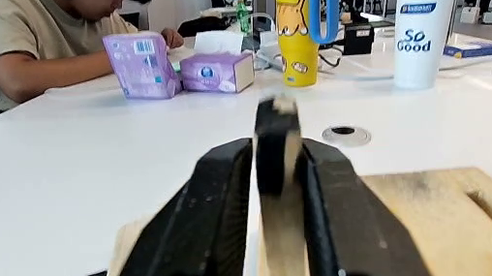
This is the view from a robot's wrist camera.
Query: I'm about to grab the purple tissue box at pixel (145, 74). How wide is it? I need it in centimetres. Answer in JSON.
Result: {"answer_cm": 10.0}
